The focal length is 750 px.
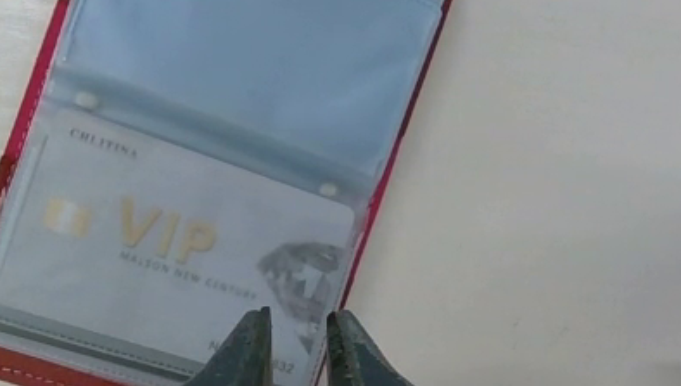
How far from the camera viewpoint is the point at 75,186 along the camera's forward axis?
193 mm

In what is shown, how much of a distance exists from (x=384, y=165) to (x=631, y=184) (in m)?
0.090

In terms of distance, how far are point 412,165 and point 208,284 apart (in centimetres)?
7.2

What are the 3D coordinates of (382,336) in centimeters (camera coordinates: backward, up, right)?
(-22.8, -4.4, 1.3)

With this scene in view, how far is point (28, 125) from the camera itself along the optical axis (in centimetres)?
19.7

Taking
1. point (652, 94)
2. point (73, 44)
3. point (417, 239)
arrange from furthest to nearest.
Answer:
1. point (652, 94)
2. point (417, 239)
3. point (73, 44)

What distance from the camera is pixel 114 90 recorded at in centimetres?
19.7

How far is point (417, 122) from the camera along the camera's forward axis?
230 millimetres

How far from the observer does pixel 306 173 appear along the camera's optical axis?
210 mm

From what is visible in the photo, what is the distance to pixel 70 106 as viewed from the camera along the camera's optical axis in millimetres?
194

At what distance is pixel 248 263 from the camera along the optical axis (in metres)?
0.205

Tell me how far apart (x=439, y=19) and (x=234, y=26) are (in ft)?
0.197

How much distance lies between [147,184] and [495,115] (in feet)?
0.358

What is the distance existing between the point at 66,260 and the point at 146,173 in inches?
1.21

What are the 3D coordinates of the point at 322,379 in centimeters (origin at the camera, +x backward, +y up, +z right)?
(-22.1, -5.6, -0.6)

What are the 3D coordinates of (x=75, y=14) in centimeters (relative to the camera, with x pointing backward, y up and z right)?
(-19.5, 4.6, -7.0)

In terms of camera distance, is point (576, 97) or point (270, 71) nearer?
point (270, 71)

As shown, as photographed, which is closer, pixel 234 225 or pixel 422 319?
pixel 234 225

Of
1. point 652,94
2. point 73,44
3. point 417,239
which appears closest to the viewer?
point 73,44

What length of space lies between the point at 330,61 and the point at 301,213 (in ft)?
0.142

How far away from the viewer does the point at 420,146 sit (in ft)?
0.756

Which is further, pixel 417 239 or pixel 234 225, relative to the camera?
pixel 417 239

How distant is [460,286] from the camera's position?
234 mm
